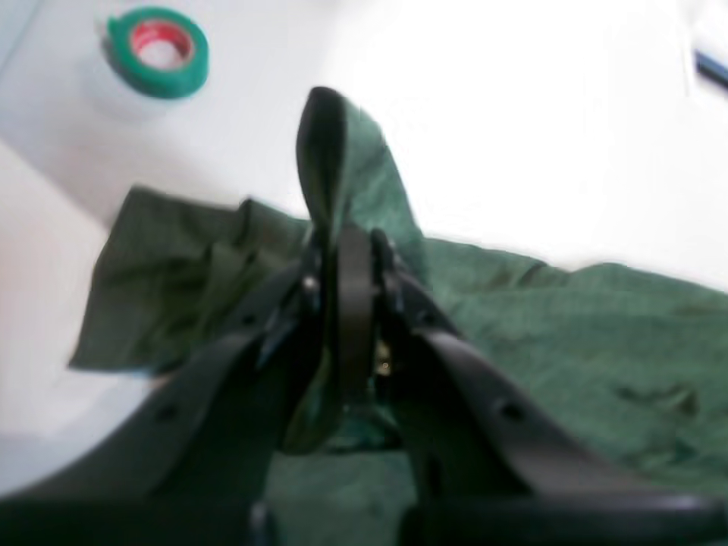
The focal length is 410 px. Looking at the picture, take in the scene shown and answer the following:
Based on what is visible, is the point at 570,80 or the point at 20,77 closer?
the point at 20,77

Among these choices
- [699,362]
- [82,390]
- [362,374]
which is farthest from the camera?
[699,362]

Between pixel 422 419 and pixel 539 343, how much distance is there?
21.5 centimetres

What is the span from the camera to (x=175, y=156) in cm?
24.8

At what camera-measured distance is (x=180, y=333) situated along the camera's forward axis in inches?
8.48

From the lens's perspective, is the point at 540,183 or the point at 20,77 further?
the point at 540,183

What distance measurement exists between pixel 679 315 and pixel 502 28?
0.276 metres

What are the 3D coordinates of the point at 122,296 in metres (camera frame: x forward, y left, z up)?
(0.214, 0.129, -0.013)

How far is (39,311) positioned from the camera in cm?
21.0

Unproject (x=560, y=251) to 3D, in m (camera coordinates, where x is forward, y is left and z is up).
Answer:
(0.321, -0.148, 0.016)

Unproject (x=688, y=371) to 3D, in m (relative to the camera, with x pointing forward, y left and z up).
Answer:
(0.300, -0.229, -0.070)

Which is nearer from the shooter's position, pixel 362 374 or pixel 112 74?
pixel 362 374

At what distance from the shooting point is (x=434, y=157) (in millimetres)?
308

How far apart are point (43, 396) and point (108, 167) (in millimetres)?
130

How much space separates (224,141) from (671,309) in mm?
343

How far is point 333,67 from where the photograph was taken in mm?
301

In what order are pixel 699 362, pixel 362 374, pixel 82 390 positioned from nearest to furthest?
pixel 362 374, pixel 82 390, pixel 699 362

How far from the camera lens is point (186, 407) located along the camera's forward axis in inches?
2.42

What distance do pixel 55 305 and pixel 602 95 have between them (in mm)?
452

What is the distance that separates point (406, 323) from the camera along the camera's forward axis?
85 mm

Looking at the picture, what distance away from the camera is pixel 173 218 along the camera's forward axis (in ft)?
0.760

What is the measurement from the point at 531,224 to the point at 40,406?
33.1 cm

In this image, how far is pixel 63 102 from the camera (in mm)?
235
